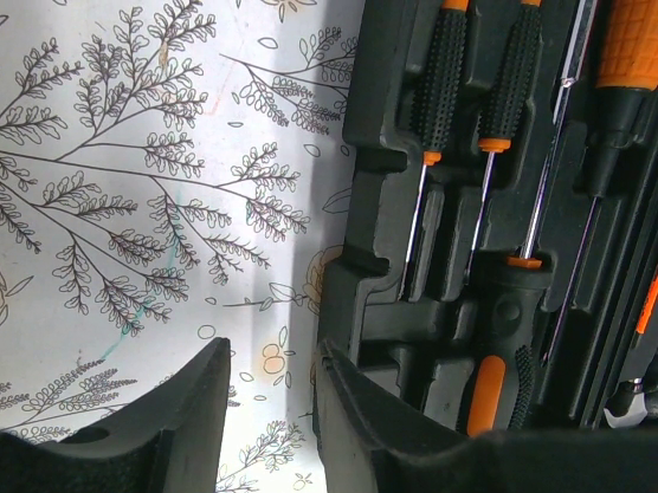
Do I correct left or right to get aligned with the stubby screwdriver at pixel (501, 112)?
Right, I think.
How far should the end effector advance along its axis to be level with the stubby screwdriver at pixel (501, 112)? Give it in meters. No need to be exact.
About 0.07 meters, forward only.
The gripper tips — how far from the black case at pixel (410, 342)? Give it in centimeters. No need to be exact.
It's 7 centimeters.
